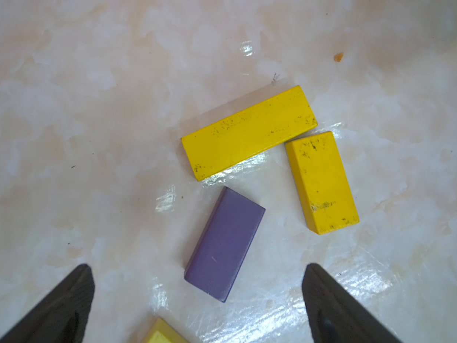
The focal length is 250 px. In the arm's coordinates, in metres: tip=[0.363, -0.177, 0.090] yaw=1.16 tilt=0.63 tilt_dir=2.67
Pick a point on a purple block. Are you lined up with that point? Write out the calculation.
Purple block: at (223, 243)
Where the gripper would land, going straight down: (196, 232)
Error right in the image ≈ 0.016 m
Error up in the image ≈ -0.004 m
Image right, in the arm's axes = (cos(yaw), sin(yaw)) = (cos(1.16), sin(1.16)) = (0.399, 0.917)
Image up, in the arm's axes = (-sin(yaw), cos(yaw)) = (-0.917, 0.399)
Move = error right × image right + error up × image up = 0.016 × (0.399, 0.917) + (-0.004) × (-0.917, 0.399) = (0.010, 0.013) m
Target = tip + move = (0.363, -0.177) + (0.010, 0.013) = (0.373, -0.164) m
Distance to move = √(0.010² + 0.013²) = 0.016 m
Lined up (within 0.02 m)? 0.016 < 0.02, so yes
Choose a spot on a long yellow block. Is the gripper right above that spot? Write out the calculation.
Long yellow block: at (249, 132)
Where the gripper would land, going straight down: (196, 232)
Error right in the image ≈ 0.035 m
Error up in the image ≈ 0.063 m
Image right, in the arm's axes = (cos(yaw), sin(yaw)) = (cos(1.16), sin(1.16)) = (0.399, 0.917)
Image up, in the arm's axes = (-sin(yaw), cos(yaw)) = (-0.917, 0.399)
Move = error right × image right + error up × image up = 0.035 × (0.399, 0.917) + 0.063 × (-0.917, 0.399) = (-0.044, 0.057) m
Target = tip + move = (0.363, -0.177) + (-0.044, 0.057) = (0.319, -0.120) m
Distance to move = √((-0.044)² + 0.057²) = 0.072 m
Lined up (within 0.02 m)? 0.072 ≥ 0.02, so no
